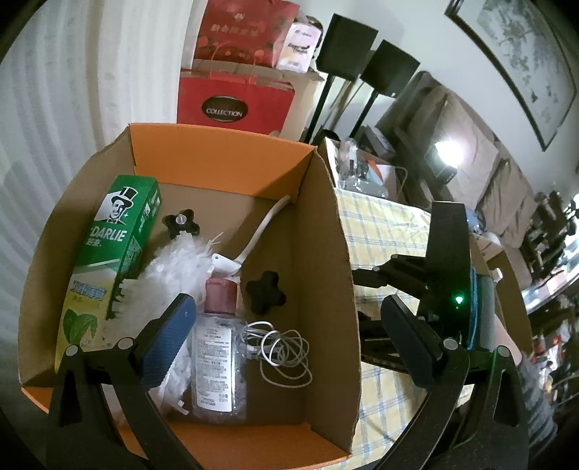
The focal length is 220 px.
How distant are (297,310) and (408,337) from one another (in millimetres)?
161

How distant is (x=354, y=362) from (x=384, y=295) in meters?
0.173

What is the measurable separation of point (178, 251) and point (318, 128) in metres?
0.997

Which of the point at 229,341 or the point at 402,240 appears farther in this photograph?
the point at 402,240

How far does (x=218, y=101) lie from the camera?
45.6 centimetres

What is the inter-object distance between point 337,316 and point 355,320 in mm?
23

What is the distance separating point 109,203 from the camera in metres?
0.182

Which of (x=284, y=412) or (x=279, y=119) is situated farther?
(x=279, y=119)

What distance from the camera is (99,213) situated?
172mm

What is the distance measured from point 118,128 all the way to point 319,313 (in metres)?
0.311

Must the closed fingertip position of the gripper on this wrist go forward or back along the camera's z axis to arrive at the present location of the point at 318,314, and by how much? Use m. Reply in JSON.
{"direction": "forward", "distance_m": 0.058}

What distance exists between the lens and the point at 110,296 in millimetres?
137

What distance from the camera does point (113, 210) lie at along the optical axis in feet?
0.590

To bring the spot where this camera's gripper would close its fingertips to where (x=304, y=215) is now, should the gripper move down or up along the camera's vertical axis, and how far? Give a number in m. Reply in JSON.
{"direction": "up", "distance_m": 0.056}

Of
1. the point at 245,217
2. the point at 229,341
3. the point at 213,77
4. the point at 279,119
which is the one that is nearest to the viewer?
the point at 229,341

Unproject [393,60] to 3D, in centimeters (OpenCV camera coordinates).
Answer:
(40.3, -65.6, 58.4)

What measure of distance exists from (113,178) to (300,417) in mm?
327

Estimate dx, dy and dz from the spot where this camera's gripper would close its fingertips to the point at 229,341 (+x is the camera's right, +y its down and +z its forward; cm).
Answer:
(-4.3, 4.6, 1.8)

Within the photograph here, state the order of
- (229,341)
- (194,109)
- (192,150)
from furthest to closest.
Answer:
(194,109) > (192,150) > (229,341)

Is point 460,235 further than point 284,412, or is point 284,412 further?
point 284,412

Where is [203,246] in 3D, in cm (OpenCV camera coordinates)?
(-7.2, 1.2, 18.4)

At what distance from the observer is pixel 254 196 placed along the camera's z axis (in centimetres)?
29.8

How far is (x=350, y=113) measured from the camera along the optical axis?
3.200 ft

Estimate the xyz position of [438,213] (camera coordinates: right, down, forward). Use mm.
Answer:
(107, -14, 131)

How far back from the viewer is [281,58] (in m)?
0.493

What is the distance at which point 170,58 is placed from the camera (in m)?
0.260

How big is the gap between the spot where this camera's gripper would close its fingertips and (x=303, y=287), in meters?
0.104
